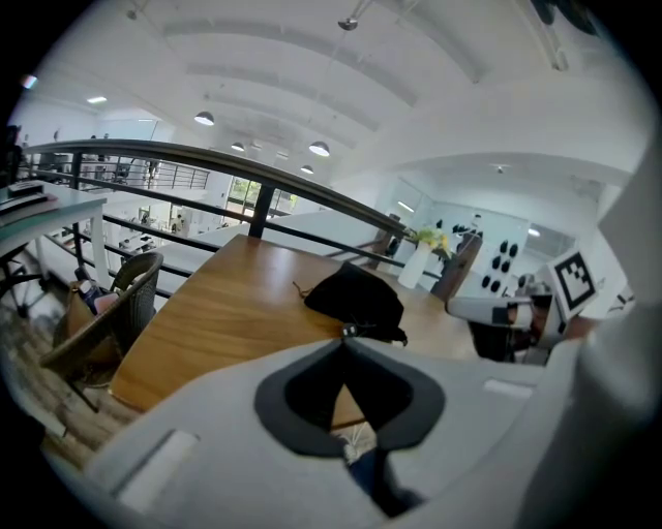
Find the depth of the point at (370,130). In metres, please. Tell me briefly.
From where the picture was taken, the point at (370,130) is about 3.50 metres away.
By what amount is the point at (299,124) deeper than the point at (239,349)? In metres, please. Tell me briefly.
The point at (299,124) sits deeper in the scene than the point at (239,349), by 3.48 metres.
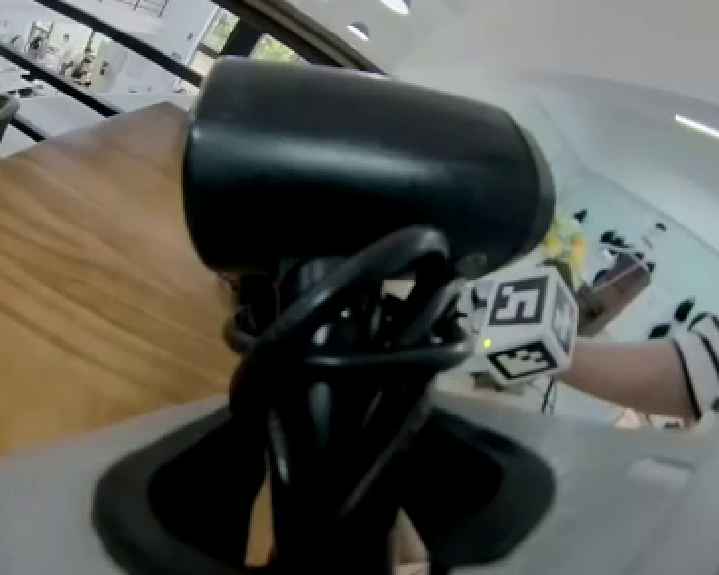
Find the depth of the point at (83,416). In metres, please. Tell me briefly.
From where the picture was taken, the point at (83,416) is about 0.13 metres away.
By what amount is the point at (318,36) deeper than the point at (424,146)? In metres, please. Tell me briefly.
The point at (318,36) sits deeper in the scene than the point at (424,146), by 0.40 metres.
